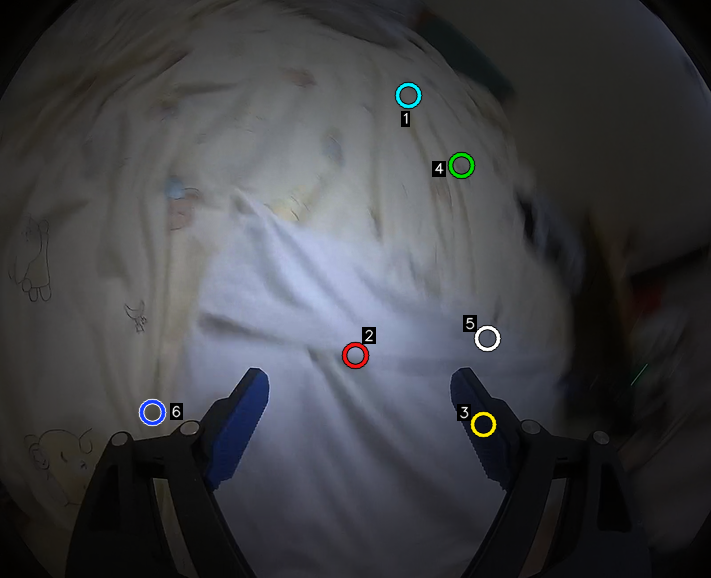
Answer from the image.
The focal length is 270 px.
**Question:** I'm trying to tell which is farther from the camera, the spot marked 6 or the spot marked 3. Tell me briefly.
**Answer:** Probably the spot marked 6.

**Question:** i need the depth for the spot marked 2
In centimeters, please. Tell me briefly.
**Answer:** Depth: 20 cm.

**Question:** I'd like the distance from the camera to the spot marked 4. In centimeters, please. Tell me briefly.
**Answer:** Around 44 cm.

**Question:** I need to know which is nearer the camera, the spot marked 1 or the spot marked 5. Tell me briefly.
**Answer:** Going with the spot marked 5.

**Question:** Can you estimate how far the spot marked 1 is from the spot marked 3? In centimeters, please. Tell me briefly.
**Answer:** Estimated: 63 cm.

